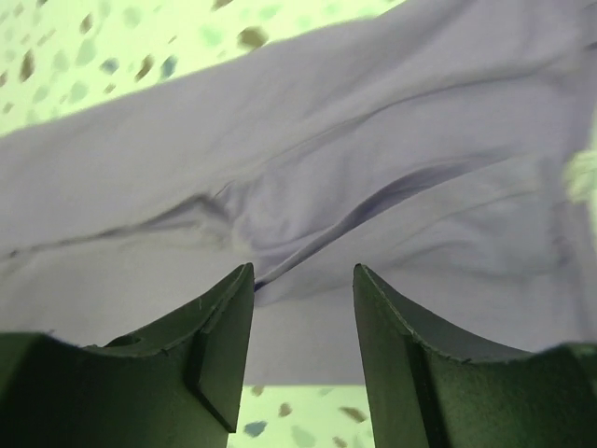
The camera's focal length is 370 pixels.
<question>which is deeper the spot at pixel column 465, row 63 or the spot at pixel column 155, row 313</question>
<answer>spot at pixel column 155, row 313</answer>
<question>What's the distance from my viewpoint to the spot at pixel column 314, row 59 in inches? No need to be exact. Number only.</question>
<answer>10</answer>
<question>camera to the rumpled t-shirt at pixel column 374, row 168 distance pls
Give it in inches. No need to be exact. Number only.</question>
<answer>9</answer>
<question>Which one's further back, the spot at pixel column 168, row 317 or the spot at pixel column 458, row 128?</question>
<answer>spot at pixel column 458, row 128</answer>
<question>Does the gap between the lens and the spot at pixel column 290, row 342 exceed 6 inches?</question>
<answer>yes</answer>
